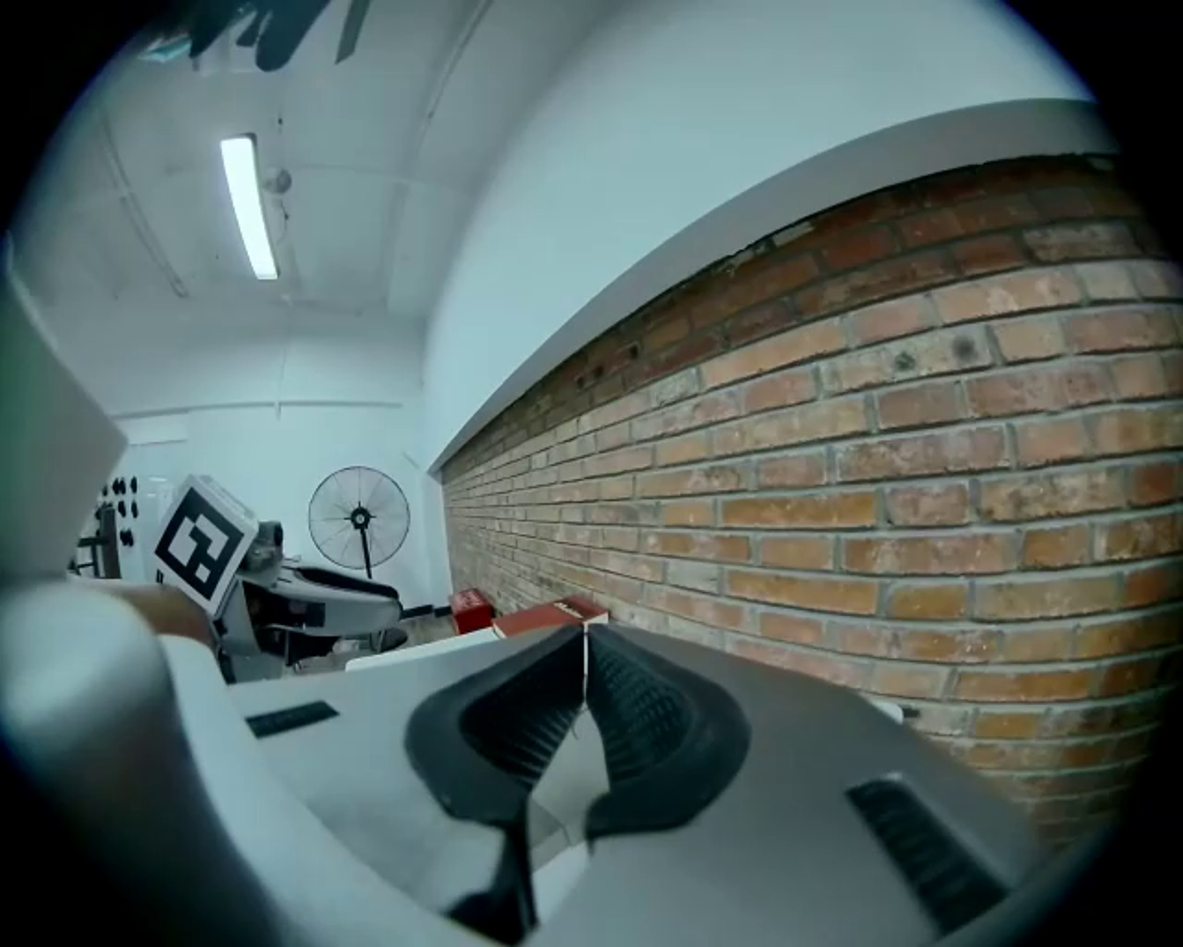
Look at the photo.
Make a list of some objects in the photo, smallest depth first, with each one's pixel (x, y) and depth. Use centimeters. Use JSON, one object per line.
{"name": "red box", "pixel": [470, 611], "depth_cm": 128.5}
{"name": "black pedestal fan", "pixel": [357, 515], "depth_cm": 172.0}

